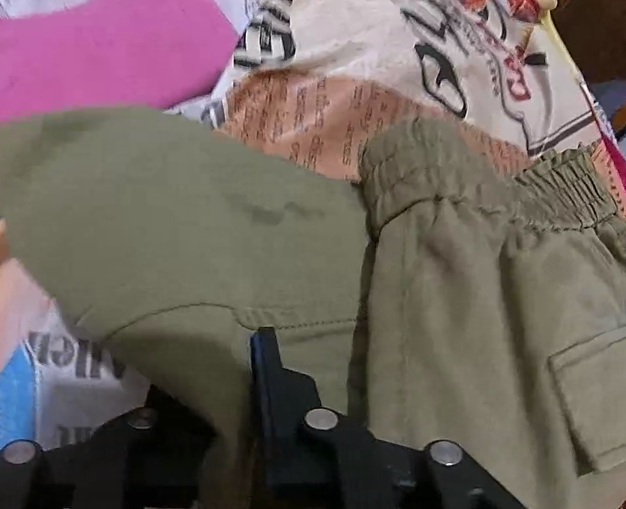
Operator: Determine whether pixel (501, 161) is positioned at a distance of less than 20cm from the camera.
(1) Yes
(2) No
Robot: 2
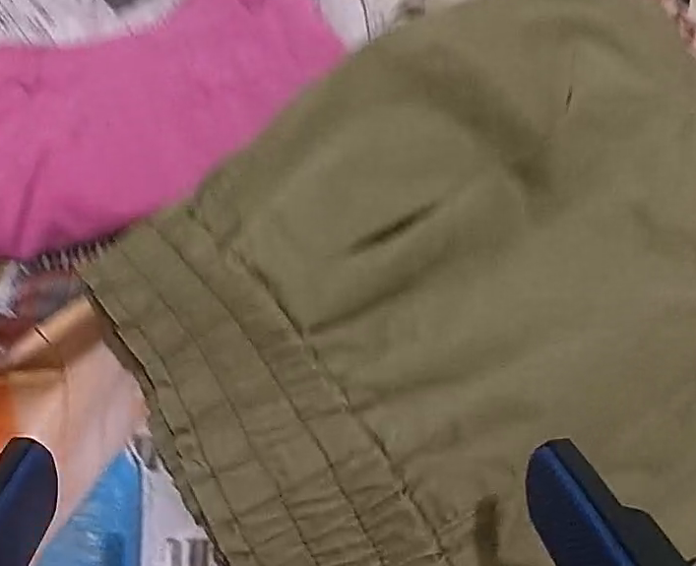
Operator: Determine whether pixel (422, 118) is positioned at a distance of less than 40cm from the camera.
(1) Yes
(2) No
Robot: 1
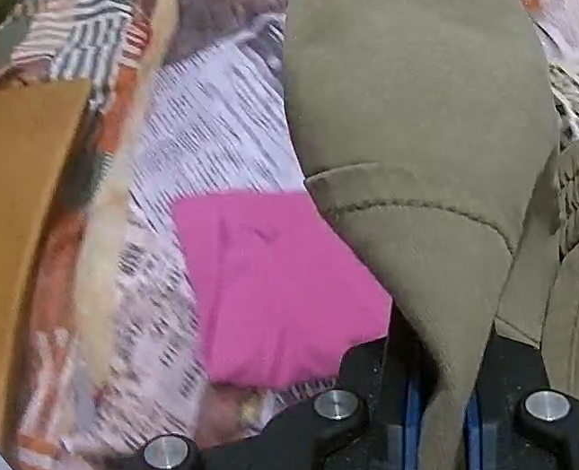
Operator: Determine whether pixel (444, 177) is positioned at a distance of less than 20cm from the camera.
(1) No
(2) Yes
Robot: 2
